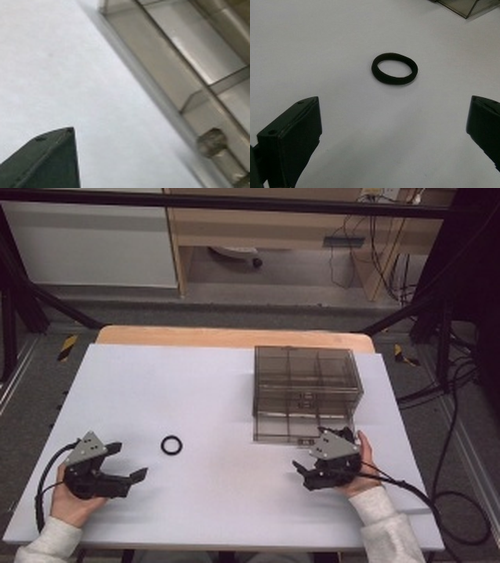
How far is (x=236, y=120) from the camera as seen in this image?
0.124 meters

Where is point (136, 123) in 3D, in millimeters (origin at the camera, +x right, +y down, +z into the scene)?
(6, 14, 150)

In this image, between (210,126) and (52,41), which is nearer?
(210,126)

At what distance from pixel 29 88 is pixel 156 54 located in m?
0.059

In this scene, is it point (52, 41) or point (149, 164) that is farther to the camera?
point (52, 41)

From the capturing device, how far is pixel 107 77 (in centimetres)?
16.2

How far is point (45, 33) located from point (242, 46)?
0.114 m

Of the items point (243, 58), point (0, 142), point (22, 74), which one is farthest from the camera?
point (243, 58)

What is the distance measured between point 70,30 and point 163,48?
5.6 cm

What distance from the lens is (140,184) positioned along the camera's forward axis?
0.132m

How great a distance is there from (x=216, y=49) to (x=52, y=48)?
9.6 cm

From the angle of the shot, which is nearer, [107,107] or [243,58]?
[107,107]

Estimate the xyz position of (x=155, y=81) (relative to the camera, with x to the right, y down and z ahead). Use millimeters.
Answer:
(16, -6, 166)

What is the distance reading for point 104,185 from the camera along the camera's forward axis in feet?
0.422

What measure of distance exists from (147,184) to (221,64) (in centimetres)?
9.3

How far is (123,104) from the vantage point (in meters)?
0.155

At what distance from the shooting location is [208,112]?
0.135m

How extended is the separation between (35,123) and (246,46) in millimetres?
129

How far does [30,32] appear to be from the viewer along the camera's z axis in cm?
16.9

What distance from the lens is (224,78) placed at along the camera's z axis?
0.552 feet

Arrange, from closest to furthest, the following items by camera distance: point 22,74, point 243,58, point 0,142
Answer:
point 0,142
point 22,74
point 243,58

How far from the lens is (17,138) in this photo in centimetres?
13.5

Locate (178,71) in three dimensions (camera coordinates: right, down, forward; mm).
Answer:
(25, -10, 144)
